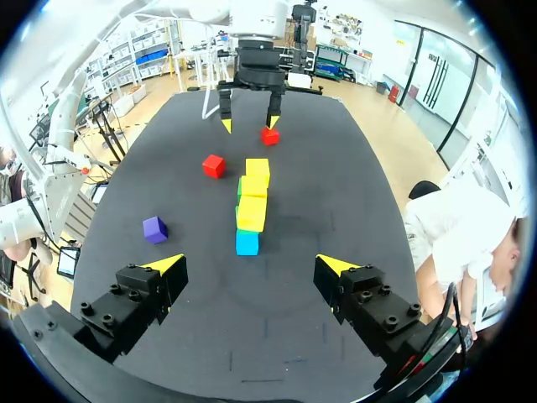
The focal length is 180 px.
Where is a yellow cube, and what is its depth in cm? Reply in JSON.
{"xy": [252, 207], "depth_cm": 19.7}
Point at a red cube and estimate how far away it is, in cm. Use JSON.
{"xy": [215, 164], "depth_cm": 31.6}
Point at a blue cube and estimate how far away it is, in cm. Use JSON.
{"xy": [247, 241], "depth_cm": 23.4}
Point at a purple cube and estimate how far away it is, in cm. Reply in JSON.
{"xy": [155, 232], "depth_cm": 23.2}
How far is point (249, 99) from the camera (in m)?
0.533
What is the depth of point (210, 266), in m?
0.239
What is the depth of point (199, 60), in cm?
204.1
